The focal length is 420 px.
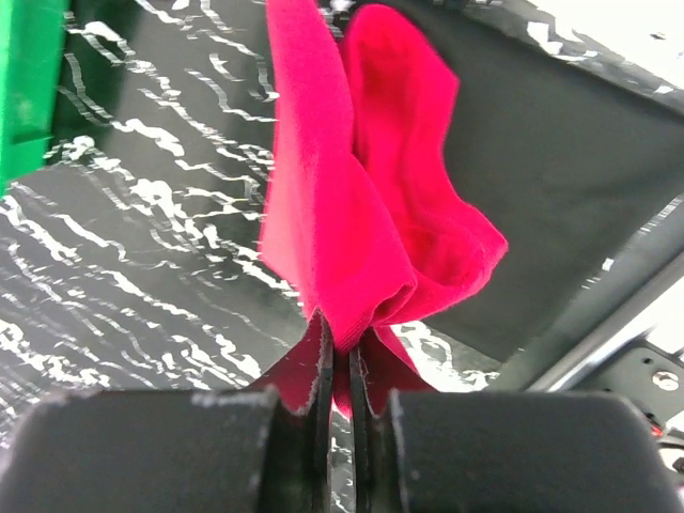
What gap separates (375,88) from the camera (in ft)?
0.870

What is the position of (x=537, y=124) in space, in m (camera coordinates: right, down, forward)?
(0.118, -0.084, 0.257)

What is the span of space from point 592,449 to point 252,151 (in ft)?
1.091

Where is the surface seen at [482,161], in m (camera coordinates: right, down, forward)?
(0.089, -0.065, 0.272)

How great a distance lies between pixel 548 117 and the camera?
0.834ft

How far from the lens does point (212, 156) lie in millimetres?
346

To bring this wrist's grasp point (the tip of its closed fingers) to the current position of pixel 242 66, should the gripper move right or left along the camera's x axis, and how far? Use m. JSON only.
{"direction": "left", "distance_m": 0.075}

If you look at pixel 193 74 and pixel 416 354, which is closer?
pixel 193 74

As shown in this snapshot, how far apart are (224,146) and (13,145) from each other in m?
0.174

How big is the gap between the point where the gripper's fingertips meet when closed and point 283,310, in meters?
0.261

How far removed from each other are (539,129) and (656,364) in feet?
0.680

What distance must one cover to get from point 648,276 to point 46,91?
0.499 meters

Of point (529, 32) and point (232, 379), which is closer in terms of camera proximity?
point (529, 32)

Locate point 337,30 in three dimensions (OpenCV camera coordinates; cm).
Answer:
(-0.6, -15.3, 27.5)

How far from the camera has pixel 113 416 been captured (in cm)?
3.3

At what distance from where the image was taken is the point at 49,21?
313 mm

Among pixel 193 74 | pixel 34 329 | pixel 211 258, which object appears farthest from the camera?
pixel 34 329

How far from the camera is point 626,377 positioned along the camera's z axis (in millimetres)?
325

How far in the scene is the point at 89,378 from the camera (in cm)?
54.8

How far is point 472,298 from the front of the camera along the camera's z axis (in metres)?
0.323

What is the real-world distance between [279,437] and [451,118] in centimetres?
25.7

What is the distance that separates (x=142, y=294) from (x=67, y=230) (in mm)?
100

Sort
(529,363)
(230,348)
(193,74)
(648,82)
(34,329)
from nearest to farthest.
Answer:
(648,82) < (193,74) < (529,363) < (230,348) < (34,329)

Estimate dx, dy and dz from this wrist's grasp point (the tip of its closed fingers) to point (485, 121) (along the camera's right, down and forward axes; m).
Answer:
(0.089, -0.107, 0.112)

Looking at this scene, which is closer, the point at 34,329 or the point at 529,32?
the point at 529,32

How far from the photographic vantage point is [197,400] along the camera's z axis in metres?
0.034

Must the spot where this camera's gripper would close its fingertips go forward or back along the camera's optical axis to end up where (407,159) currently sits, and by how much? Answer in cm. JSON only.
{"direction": "forward", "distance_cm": 11.7}
